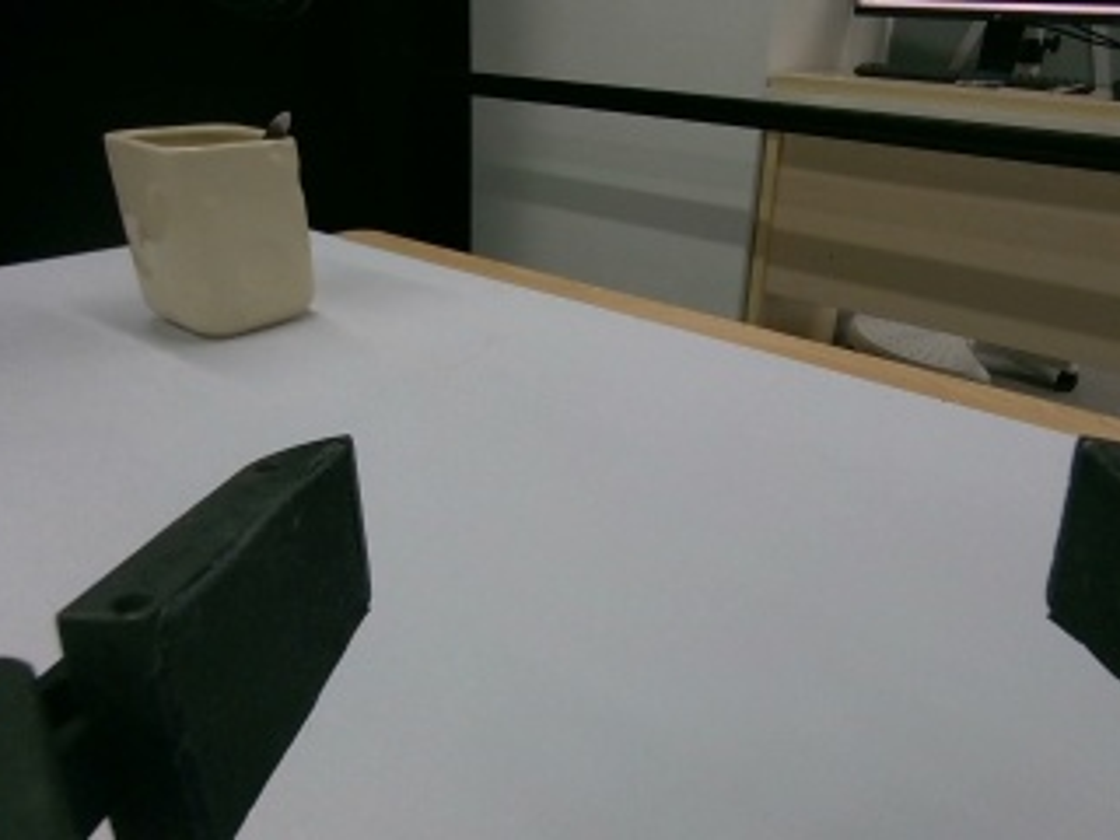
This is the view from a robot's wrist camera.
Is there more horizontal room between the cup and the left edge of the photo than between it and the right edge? no
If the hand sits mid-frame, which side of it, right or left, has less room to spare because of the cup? left
